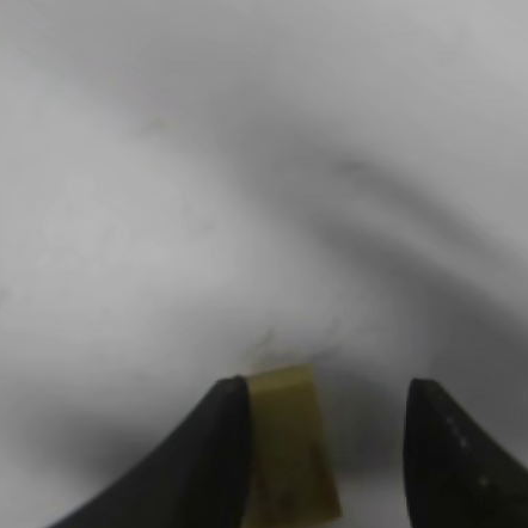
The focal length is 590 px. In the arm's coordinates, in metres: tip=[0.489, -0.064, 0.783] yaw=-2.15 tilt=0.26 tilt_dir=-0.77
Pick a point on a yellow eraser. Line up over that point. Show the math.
Yellow eraser: pixel (288, 447)
Where the gripper would land: (322, 411)
Error right in the image ≈ -0.007 m
Error up in the image ≈ -0.007 m
Image right, in the arm's axes = (cos(yaw), sin(yaw)) = (cos(-2.15), sin(-2.15)) = (-0.547, -0.837)
Image up, in the arm's axes = (-sin(yaw), cos(yaw)) = (0.837, -0.547)
Move = error right · image right + error up · image up = -0.007 · (-0.547, -0.837) + (-0.007) · (0.837, -0.547) = (-0.002, 0.010) m
New position = tip + move = (0.489, -0.064) + (-0.002, 0.010) = (0.487, -0.054) m
Length of the move = √((-0.002)² + 0.010²) = 0.010 m
Already lined up (within 0.02 m)? 0.010 < 0.02, so yes
